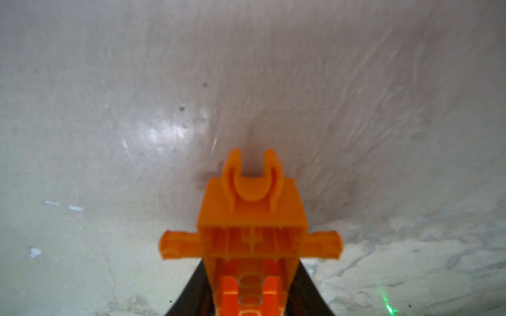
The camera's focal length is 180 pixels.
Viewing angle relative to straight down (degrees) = 33
